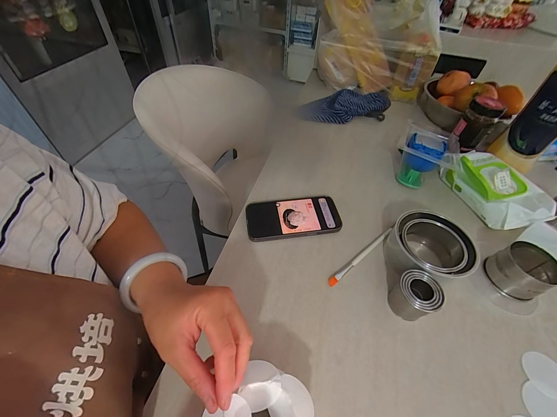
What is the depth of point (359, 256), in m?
0.399
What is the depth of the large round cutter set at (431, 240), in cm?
38.2
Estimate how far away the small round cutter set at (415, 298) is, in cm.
33.9
